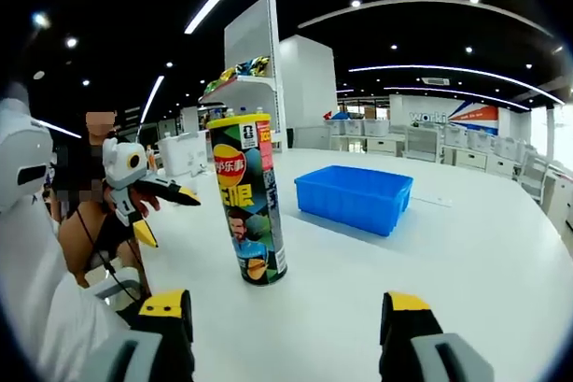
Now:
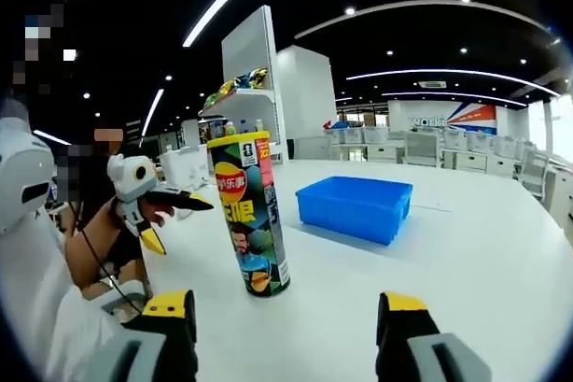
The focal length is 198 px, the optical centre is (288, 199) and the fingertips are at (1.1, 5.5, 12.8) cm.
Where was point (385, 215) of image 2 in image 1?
[385, 206]
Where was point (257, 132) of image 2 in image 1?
[258, 114]
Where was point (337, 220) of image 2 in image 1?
[336, 210]
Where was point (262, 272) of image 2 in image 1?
[259, 259]
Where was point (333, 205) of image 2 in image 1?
[332, 195]
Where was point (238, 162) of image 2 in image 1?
[238, 145]
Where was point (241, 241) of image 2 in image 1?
[238, 226]
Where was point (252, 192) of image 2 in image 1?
[251, 176]
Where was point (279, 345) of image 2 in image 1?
[275, 335]
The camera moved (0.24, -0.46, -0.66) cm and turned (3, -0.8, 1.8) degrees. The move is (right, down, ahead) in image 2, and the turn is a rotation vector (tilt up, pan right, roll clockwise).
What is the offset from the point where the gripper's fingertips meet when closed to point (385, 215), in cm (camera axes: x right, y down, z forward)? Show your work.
In image 1: (385, 206)
Lens distortion: small
With the camera's turn undone = (385, 206) rotated by (-3, 0.8, -1.8) degrees = (389, 213)
Parallax in x = 389 − 385 = 4 px, too small to triangulate
Depth ≈ 29.8 cm
Right of the camera ≈ 16.0 cm
Down from the camera ≈ 2.6 cm
From the fingertips = (right, down, depth) − fingertips = (16.0, 2.6, 29.8) − (1.1, 5.5, 12.8) = (14.9, -2.9, 17.0) cm
Is that point where the fingertips would close? no
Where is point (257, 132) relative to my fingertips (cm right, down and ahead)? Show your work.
In image 1: (258, 114)
Lens distortion: small
With the camera's turn undone = (258, 114) rotated by (-3, 0.8, -1.8) degrees = (259, 127)
Parallax in y = 127 − 132 = -5 px, too small to triangulate
Depth ≈ 18.6 cm
Right of the camera ≈ -3.1 cm
Down from the camera ≈ -6.6 cm
From the fingertips = (right, down, depth) − fingertips = (-3.1, -6.6, 18.6) − (1.1, 5.5, 12.8) = (-4.2, -12.1, 5.8) cm
Is that point where the fingertips would close? no
